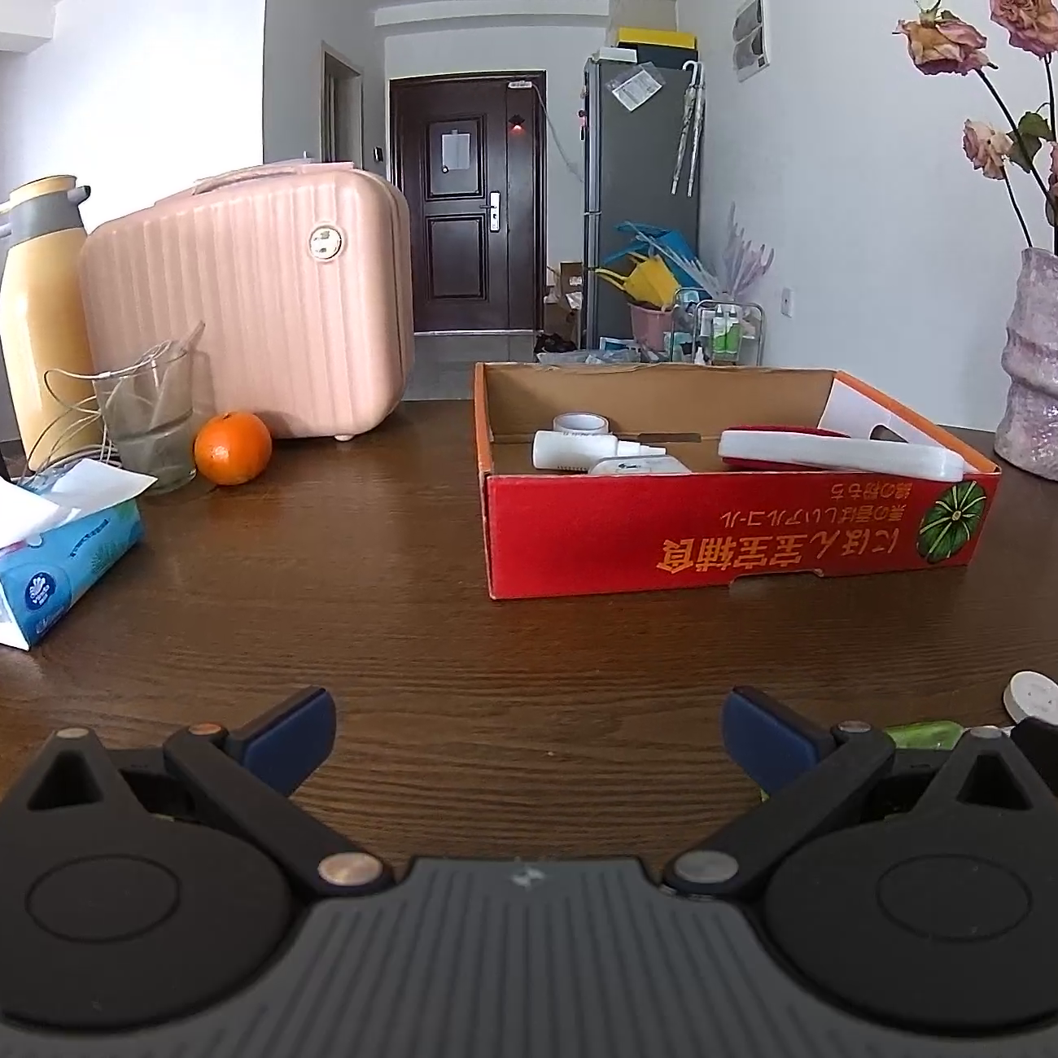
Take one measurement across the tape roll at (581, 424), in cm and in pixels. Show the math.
Actual span: about 4.5 cm
Opposite edges: (553, 424), (609, 424)
Span in pixels = 609 - 553 = 56 px
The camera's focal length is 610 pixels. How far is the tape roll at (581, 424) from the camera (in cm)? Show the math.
Depth = focal length * actual span / span in pixels = 610 * 4.5 / 56 = 49.0 cm
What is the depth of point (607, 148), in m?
2.486
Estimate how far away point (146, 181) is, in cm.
205.4
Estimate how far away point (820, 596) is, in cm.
31.6
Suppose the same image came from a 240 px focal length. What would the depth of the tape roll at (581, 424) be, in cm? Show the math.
Depth = focal length * actual span / span in pixels = 240 * 4.5 / 56 = 19.3 cm
